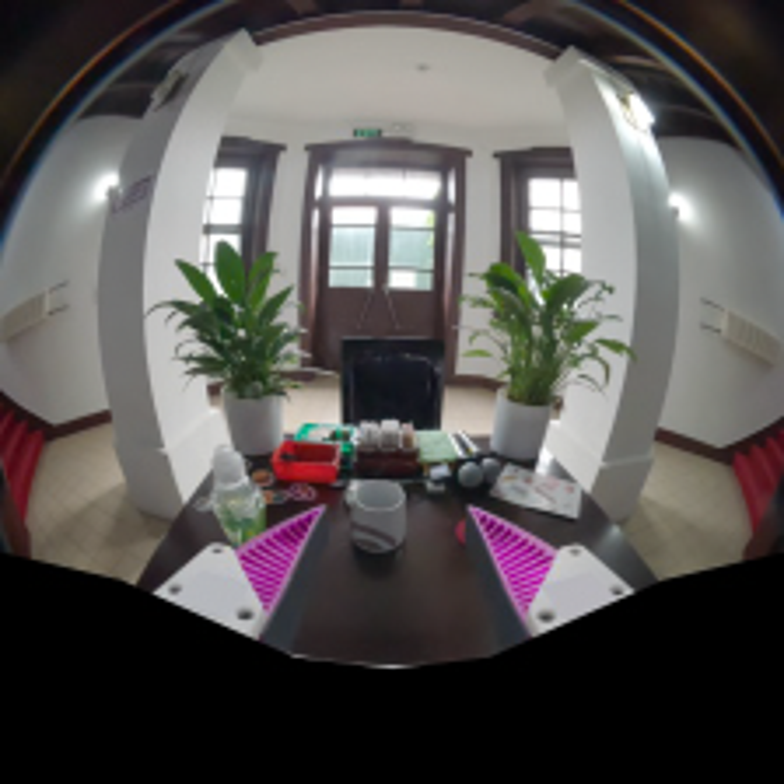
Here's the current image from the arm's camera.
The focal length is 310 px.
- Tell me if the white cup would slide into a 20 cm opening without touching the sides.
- yep
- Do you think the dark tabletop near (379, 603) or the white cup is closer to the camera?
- the dark tabletop
